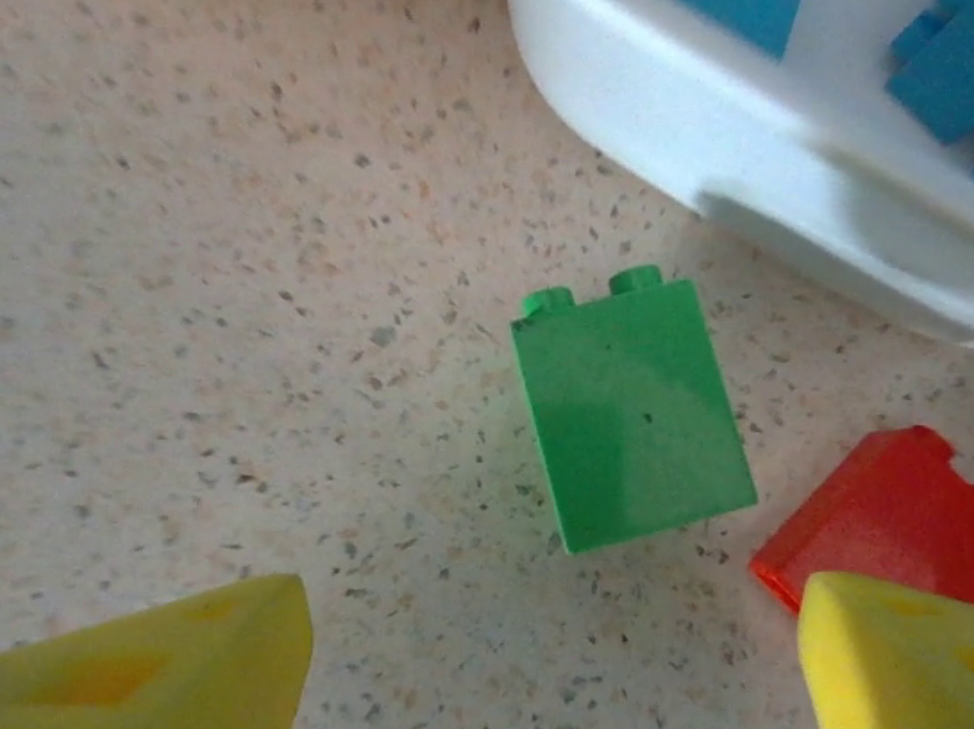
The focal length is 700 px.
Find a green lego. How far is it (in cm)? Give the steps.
Pixel: (637, 431)
Edges: (603, 299), (662, 529)
Apparent size = sqrt((662 - 603)^2 + (529 - 299)^2) = 237 px
True size: about 3.8 cm
Depth = focal length * true size / apparent size = 700 * 3.8 / 237 = 11.2 cm
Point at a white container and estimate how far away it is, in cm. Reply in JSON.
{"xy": [792, 152], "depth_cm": 9.2}
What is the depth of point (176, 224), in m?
0.148
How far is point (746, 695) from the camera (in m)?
0.135
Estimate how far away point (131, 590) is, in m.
0.136
